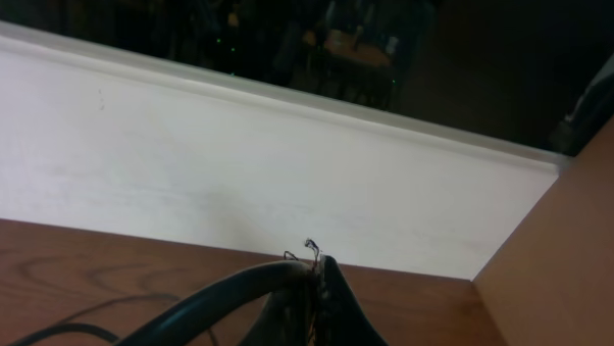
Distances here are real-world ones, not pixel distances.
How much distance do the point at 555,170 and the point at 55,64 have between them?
3.006 ft

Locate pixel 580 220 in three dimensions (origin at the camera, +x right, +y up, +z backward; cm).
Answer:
(51.8, -9.1, -62.3)

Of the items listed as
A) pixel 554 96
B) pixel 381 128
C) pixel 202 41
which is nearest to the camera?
pixel 381 128

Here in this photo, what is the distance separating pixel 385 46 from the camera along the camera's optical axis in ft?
2.176

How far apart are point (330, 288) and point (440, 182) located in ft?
2.135

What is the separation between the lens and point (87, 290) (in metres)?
0.581

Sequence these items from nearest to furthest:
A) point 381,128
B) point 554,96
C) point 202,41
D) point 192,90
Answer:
point 192,90 → point 381,128 → point 202,41 → point 554,96

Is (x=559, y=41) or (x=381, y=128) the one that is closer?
(x=381, y=128)

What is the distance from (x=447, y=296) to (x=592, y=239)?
0.320m

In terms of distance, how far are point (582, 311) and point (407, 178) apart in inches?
15.30

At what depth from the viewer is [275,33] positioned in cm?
64.1

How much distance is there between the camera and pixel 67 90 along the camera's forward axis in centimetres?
50.8

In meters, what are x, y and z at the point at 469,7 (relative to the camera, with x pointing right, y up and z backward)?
(0.310, 0.315, -0.624)

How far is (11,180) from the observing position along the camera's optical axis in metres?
0.594

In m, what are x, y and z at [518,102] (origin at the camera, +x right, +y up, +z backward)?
(0.457, 0.152, -0.710)

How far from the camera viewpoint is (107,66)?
0.495 metres

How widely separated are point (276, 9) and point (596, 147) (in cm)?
65.3

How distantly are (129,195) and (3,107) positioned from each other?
0.765 ft

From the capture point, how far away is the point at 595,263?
59.0 cm

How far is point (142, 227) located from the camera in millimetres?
683

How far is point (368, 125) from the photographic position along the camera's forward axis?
0.582 m

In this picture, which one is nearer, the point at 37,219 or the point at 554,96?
the point at 37,219

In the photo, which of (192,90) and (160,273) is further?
(160,273)
